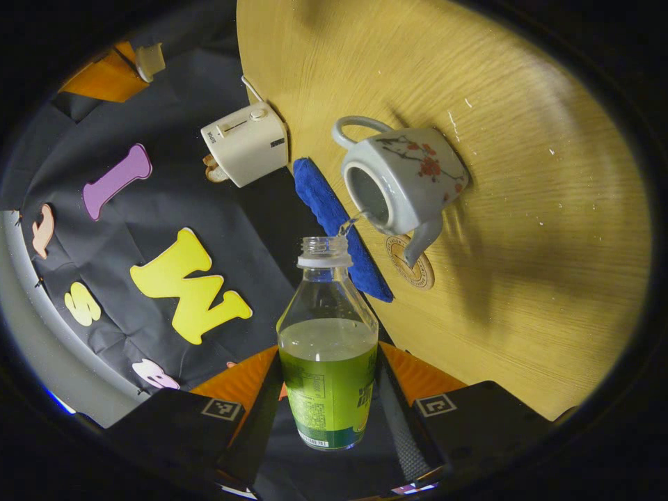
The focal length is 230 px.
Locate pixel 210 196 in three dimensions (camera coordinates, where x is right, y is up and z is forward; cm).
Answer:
(-30.6, 15.4, 47.2)

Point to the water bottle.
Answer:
(328, 376)

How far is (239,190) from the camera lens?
49.0 centimetres

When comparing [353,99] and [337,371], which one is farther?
[353,99]

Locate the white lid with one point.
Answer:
(150, 60)

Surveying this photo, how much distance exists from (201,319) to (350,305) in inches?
23.24

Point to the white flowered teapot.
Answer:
[416,174]

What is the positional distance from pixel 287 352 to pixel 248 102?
0.65 meters

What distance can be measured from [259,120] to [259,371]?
1.306 feet

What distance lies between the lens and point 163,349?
1.652 feet

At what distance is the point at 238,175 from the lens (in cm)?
39.4

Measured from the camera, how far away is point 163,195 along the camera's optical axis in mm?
432

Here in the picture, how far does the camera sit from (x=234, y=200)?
490mm

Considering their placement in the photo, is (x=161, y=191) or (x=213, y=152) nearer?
(x=213, y=152)

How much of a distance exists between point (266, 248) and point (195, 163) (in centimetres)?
32.5

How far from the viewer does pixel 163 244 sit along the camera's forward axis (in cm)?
45.7

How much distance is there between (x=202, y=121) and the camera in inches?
16.25

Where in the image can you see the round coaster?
(412,261)

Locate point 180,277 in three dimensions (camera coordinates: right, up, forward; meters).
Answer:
(-0.410, -0.083, 0.482)

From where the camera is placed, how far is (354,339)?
0.333 feet

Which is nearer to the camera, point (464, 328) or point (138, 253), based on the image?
point (464, 328)
